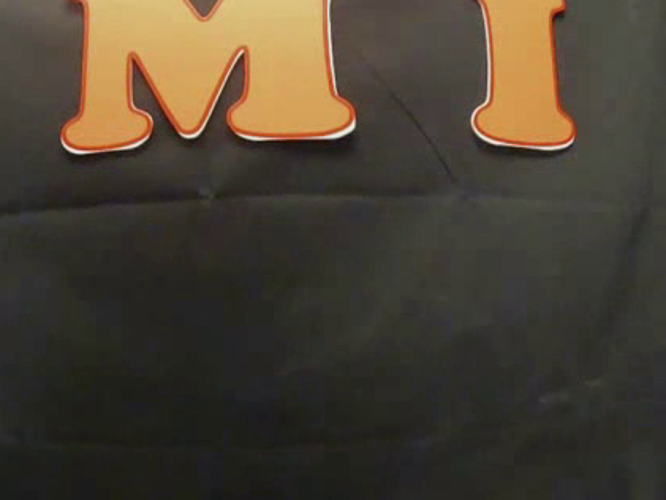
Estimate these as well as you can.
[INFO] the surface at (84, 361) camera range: 63.1 centimetres
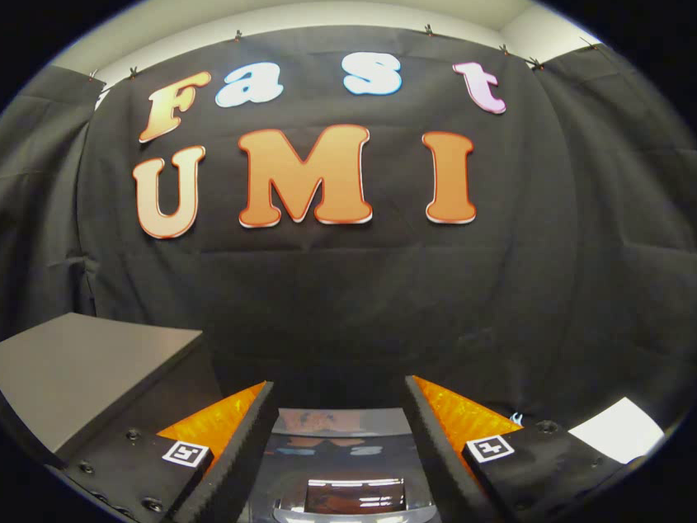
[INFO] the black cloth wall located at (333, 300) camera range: 76.2 centimetres
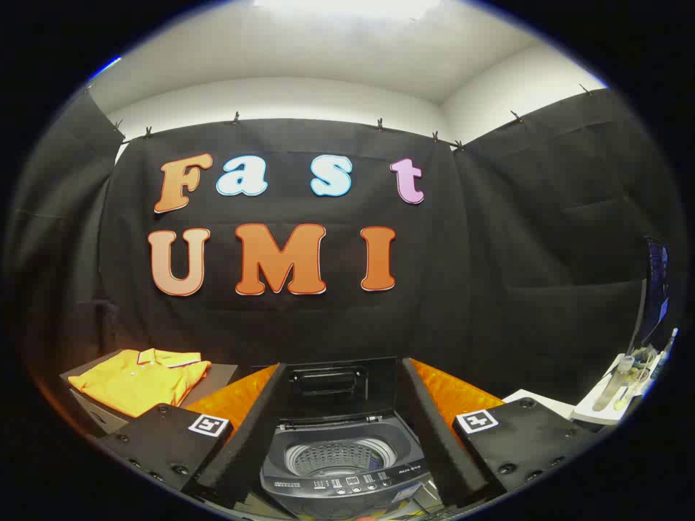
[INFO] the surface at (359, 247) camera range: 102.3 centimetres
